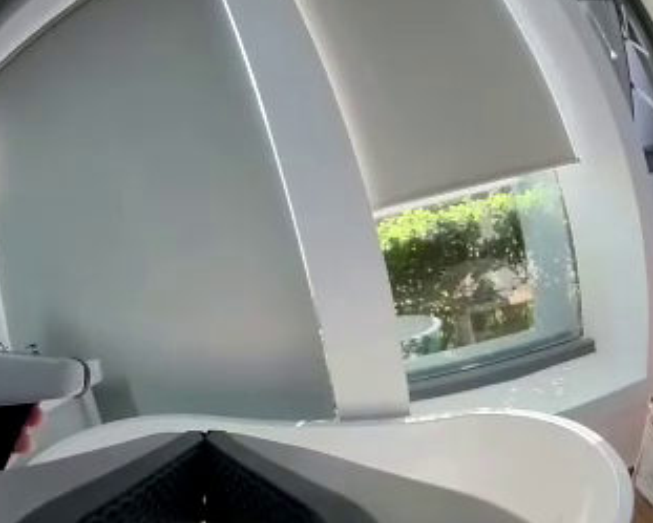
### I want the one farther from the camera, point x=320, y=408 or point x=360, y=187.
point x=320, y=408

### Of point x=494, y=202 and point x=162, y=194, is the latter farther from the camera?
nope

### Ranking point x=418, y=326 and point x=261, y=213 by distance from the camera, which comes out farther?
point x=418, y=326

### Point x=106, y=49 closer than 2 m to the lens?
yep

